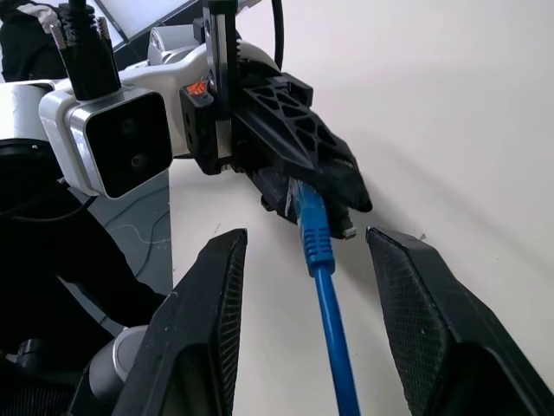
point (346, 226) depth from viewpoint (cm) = 12.9
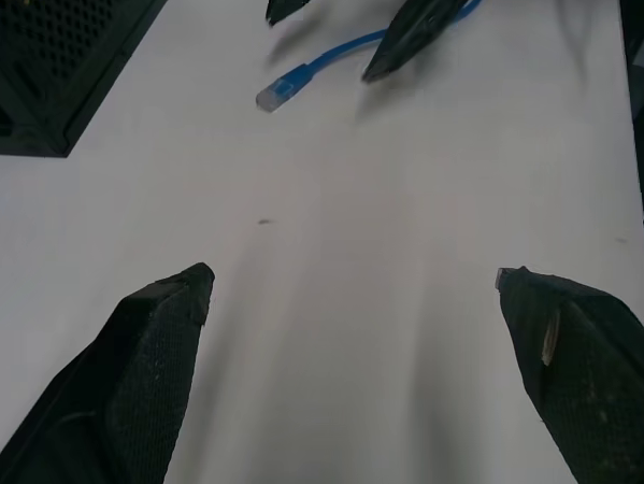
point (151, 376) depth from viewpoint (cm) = 6.8
